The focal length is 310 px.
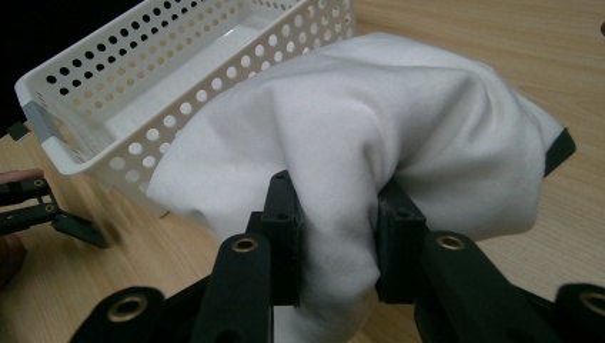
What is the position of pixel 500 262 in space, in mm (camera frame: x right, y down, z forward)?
(115, 53, 179)

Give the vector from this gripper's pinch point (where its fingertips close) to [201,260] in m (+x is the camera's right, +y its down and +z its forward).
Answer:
(-0.083, 0.060, 0.117)

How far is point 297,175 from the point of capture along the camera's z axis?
0.08m

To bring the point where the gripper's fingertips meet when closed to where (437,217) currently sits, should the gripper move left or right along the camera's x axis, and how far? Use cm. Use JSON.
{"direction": "right", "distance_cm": 3.3}

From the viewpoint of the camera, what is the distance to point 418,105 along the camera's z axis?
0.259 feet

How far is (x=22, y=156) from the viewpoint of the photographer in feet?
1.25

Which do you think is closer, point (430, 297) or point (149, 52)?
point (430, 297)

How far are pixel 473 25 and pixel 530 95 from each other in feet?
0.36

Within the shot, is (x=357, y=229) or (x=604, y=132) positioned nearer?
(x=357, y=229)

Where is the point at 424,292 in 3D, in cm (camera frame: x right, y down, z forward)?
(2.7, 2.7, 6.9)

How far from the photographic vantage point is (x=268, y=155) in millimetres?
98

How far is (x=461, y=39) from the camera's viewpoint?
30.1 centimetres

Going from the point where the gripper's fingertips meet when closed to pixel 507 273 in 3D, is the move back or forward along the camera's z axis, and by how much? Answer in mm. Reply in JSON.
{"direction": "forward", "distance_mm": 62}

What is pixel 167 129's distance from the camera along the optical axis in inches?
8.78

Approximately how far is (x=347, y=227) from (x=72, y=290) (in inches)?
10.50

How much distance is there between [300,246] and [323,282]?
1.0cm

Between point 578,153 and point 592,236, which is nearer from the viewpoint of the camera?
point 592,236

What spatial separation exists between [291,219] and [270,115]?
3.6 cm

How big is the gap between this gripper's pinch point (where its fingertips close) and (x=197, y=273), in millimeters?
155

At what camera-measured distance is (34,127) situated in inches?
9.46

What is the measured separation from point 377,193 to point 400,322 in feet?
0.41

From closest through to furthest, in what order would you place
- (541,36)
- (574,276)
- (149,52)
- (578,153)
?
(574,276), (578,153), (541,36), (149,52)

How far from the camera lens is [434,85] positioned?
8.0cm

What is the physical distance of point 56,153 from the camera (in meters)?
0.21

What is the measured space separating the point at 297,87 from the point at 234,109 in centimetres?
2.4

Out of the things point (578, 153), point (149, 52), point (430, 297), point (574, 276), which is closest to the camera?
point (430, 297)

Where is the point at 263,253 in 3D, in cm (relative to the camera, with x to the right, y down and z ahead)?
(-0.8, 1.7, 6.4)
